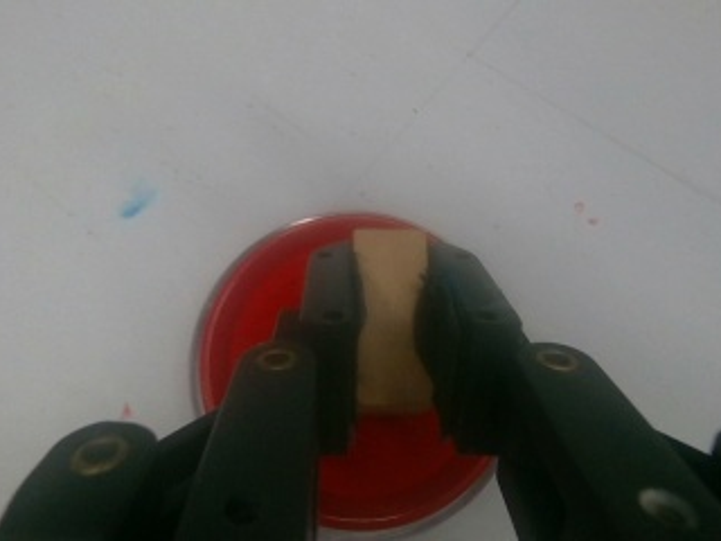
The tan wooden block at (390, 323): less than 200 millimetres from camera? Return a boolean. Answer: True
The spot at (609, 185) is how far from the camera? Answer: The camera is 162 millimetres from the spot at (609, 185).
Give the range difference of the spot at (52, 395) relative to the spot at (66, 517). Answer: It's 70 millimetres deeper.
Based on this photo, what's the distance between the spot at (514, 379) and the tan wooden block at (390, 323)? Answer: That's roughly 31 millimetres.
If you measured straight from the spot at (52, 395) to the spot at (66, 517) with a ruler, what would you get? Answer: Close to 85 millimetres.
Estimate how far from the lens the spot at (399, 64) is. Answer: The spot at (399, 64) sits about 174 millimetres away.
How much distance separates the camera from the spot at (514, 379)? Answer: Roughly 73 millimetres.
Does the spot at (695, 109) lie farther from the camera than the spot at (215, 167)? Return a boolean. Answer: True
